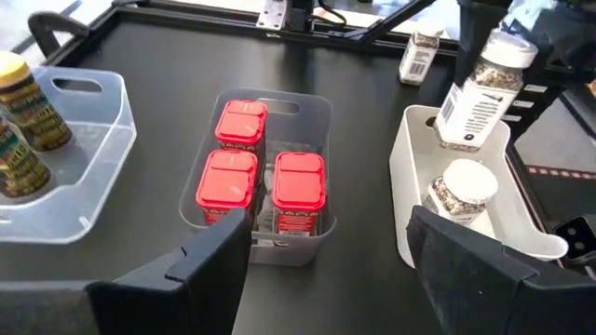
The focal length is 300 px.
Would it be a mistake to describe the white-capped spice jar seen at [460, 191] as being to the right of the yellow cap seen at [15, 71] in this photo?

no

Suppose something hits the yellow cap seen at [15, 71] on the side next to the white-capped spice jar seen at [460, 191]. Does the yellow cap seen at [15, 71] move left or right in the image?

left

Turn the image a quarter turn anticlockwise: which of the yellow-capped jar seen at [30, 112] or the white-capped spice jar seen at [460, 191] is then nearer the left-hand edge?

the yellow-capped jar

